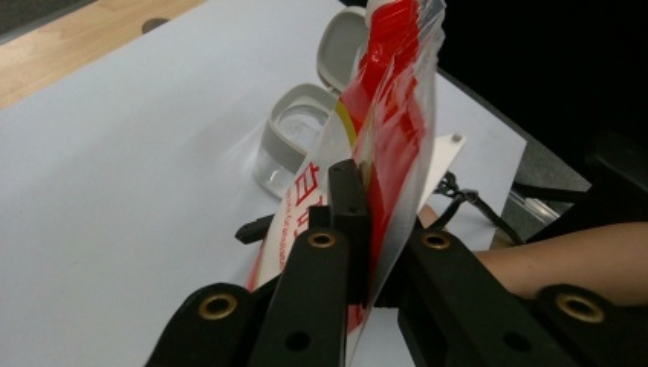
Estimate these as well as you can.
Operator: Along the viewing direction, how far away is the point at <353, 48>?
Robot: About 286 mm.
Operator: What's the distance to the point at <327, 277> from the camera position?
Robot: 64 mm from the camera.
Operator: Which has the larger distance to the camera, the point at <288, 277> or the point at <255, 135>?
Robot: I think the point at <255, 135>.
Operator: How far away from the viewer does the point at <106, 52> sit?
Robot: I'd estimate 397 mm.
Operator: Checking: how far is the point at <149, 321> from my camera right now?
Robot: About 277 mm.
Operator: Camera distance of the point at <83, 29>?
Robot: It's about 401 mm away.
Operator: How far would I have to move to get from the point at <255, 135> to the point at <83, 29> in a straight line?
Robot: Roughly 251 mm.
